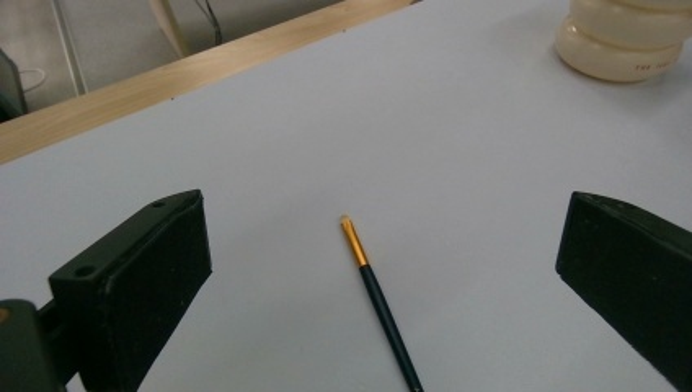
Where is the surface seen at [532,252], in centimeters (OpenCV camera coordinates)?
(12.0, 3.6, 22.7)

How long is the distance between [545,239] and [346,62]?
250 millimetres

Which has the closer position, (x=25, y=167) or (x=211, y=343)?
(x=211, y=343)

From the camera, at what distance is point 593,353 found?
0.620 feet

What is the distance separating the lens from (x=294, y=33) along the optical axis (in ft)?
1.456

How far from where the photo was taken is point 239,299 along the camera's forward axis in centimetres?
21.4

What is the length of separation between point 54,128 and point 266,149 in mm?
234

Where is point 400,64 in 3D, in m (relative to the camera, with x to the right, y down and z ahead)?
(0.055, -0.134, 0.360)

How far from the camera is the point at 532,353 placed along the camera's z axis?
190 mm

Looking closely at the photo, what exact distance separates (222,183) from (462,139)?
0.639 ft

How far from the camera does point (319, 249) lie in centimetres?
23.3

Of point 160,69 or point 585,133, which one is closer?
point 585,133

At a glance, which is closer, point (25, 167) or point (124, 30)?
point (25, 167)

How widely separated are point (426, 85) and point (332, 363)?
259 millimetres

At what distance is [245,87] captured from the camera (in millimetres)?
344

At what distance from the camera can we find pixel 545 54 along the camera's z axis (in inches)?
14.13

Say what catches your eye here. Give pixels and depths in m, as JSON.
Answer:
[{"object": "cup", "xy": [625, 40], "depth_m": 0.294}, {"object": "brush", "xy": [376, 298], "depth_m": 0.207}]

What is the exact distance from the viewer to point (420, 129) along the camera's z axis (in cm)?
30.0
